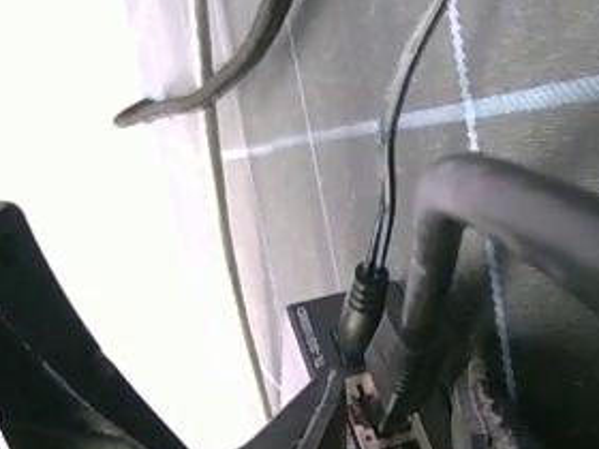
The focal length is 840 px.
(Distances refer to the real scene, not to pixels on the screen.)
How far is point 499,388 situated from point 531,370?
1.4 centimetres

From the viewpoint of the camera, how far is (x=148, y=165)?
90.3 centimetres

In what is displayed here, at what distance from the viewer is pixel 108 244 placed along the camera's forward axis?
0.90 meters

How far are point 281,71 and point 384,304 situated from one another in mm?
114

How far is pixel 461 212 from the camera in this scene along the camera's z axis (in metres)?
0.10

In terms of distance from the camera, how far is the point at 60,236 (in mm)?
891

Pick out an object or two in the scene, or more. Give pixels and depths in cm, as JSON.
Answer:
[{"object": "plug", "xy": [409, 358], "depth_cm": 14.0}]

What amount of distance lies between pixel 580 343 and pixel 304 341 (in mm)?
74

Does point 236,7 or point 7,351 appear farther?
point 236,7

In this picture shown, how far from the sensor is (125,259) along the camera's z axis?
2.968 ft

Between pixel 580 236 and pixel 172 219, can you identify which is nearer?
pixel 580 236

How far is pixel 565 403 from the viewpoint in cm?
11.6

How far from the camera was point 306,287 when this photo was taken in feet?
0.91

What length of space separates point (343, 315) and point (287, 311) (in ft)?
0.07

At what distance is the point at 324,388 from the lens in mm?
136

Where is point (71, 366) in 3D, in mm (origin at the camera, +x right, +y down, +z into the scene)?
(-51, 33, 197)

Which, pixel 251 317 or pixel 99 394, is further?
pixel 251 317

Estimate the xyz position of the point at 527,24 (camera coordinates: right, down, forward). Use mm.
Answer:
(30, -26, 108)
